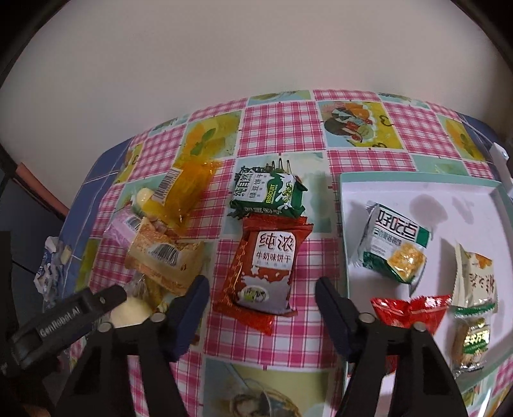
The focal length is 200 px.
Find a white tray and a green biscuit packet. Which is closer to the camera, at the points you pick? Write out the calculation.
White tray: at (423, 194), depth ≈ 16.7 cm
Green biscuit packet: at (262, 190), depth ≈ 19.0 cm
Comparison: 16.7 < 19.0
Answer: white tray
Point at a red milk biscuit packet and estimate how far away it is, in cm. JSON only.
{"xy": [255, 294], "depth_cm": 13.8}
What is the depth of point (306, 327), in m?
0.149
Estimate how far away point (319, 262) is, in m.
0.172
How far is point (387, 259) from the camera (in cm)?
12.9
